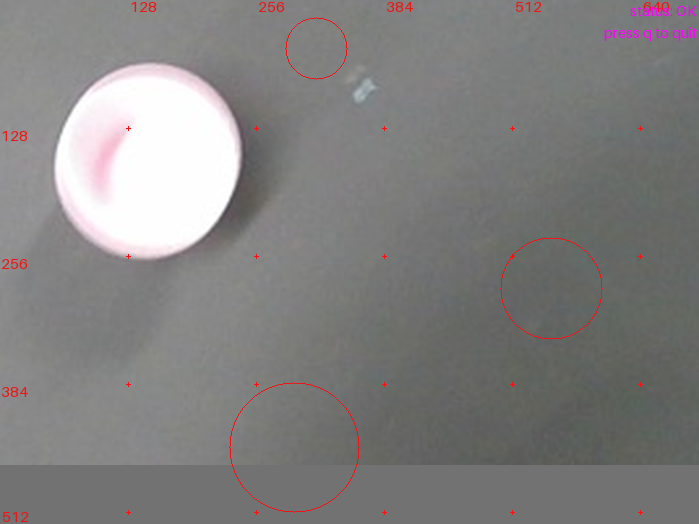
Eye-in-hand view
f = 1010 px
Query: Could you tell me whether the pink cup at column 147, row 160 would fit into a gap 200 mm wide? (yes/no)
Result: Yes
